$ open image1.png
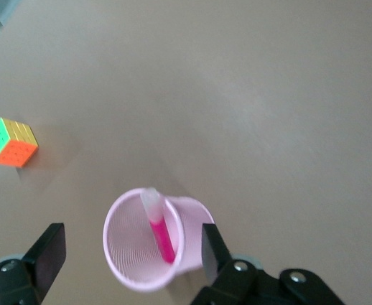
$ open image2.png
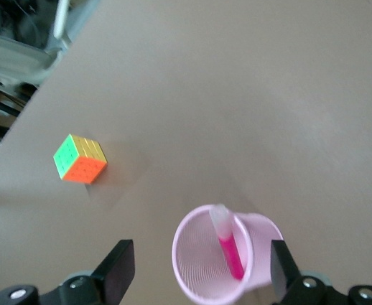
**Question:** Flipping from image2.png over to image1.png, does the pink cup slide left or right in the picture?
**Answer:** left

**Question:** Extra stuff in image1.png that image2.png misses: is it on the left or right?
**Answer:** right

